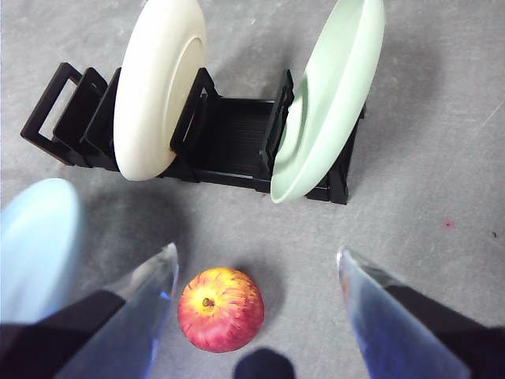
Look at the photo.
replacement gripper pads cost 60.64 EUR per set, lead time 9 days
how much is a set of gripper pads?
60.64 EUR

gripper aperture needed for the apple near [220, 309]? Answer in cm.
7.6 centimetres

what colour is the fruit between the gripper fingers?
mostly red, some yellow

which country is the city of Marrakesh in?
Marrakesh is in Morocco.

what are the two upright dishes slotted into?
a black rack

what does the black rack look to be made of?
plastic, by the look of it

